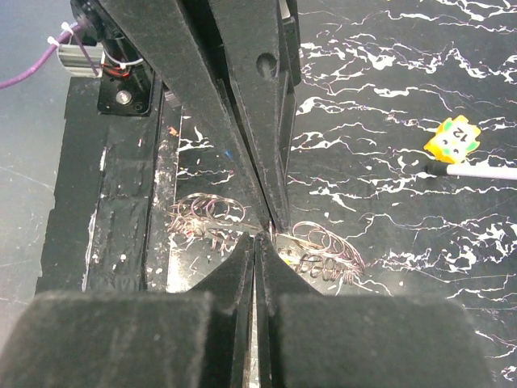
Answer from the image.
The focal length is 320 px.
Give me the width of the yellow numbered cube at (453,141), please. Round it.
roughly 7 centimetres

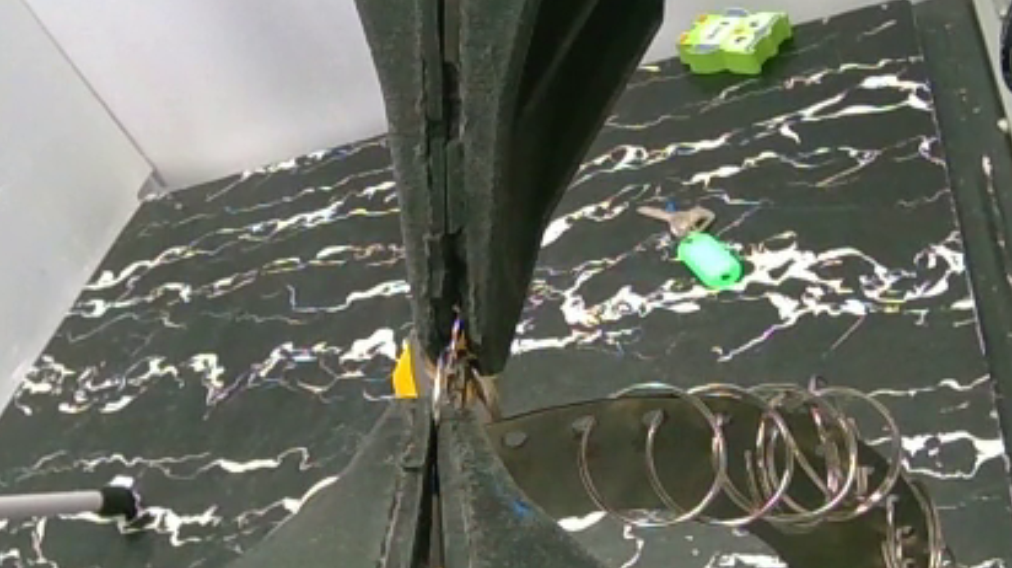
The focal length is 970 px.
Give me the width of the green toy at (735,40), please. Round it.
roughly 7 centimetres

